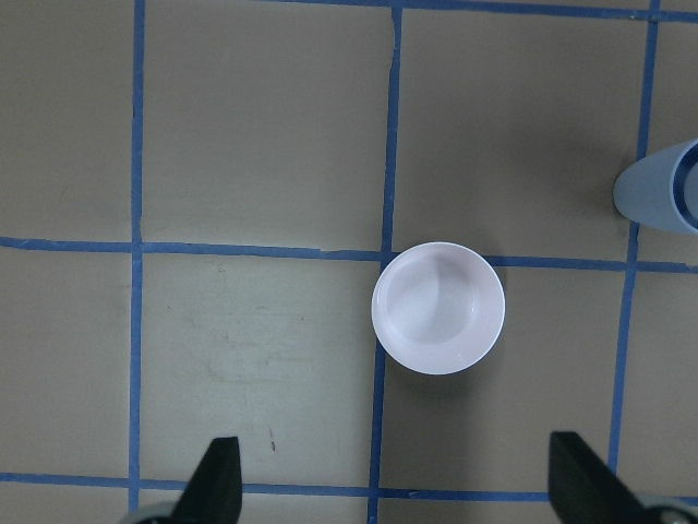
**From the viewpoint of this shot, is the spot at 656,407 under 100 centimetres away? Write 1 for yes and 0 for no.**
1

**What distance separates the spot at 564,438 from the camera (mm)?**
139 millimetres

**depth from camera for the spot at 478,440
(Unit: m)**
0.505 metres

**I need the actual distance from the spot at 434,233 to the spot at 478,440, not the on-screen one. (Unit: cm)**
21.2 centimetres

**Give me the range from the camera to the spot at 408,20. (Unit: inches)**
18.6 inches

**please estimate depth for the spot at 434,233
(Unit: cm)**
48.9 centimetres

